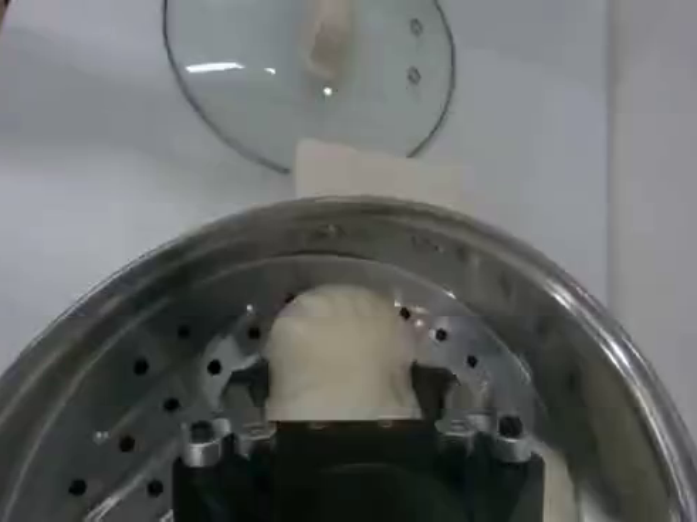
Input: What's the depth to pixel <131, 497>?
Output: Roughly 191 mm.
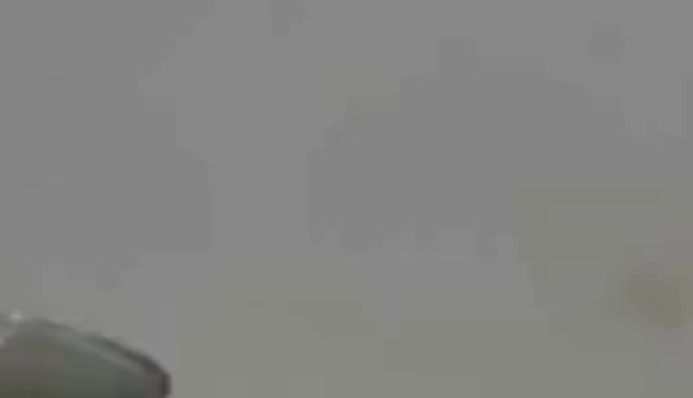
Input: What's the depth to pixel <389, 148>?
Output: Roughly 702 mm.
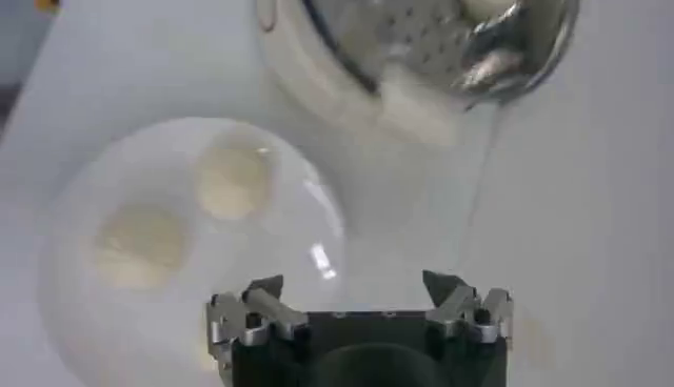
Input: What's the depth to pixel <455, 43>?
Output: Roughly 359 mm.
